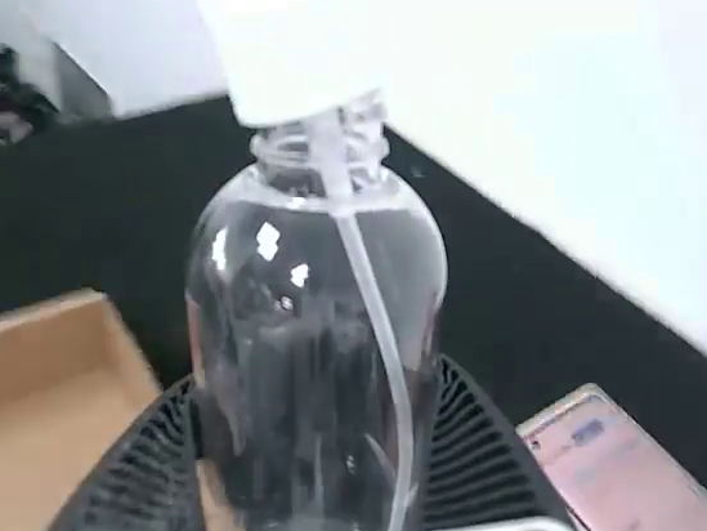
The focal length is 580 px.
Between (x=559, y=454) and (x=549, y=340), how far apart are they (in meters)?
0.079

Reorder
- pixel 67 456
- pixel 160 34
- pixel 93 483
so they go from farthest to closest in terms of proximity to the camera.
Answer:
pixel 160 34 → pixel 67 456 → pixel 93 483

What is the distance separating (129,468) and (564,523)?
0.066 meters

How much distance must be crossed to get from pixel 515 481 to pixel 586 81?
15.33 inches

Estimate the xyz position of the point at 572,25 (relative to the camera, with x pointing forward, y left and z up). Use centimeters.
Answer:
(41.1, -15.1, 16.6)

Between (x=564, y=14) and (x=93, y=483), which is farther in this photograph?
(x=564, y=14)

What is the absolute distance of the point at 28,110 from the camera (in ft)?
4.766

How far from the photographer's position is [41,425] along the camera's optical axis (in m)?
0.272

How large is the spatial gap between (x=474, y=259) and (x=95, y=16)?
94.0cm

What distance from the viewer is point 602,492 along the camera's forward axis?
30.0 cm

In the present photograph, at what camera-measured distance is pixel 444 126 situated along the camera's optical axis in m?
0.513

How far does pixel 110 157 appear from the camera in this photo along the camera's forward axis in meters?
0.427

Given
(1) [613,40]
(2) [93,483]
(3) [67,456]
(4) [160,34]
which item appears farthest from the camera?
(4) [160,34]

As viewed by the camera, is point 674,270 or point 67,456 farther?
point 674,270

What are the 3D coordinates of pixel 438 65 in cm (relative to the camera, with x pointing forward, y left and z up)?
(49.9, -7.2, 16.9)

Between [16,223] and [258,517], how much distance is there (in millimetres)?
334

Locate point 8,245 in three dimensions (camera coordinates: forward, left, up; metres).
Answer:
(0.353, 0.210, 0.012)

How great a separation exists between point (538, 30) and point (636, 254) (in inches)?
6.92

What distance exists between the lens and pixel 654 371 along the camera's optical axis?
36.3 cm

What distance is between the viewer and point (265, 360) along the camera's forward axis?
96mm

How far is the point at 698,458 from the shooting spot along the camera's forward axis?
1.069 ft

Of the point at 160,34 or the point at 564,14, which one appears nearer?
the point at 564,14

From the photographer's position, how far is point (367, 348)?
97 mm
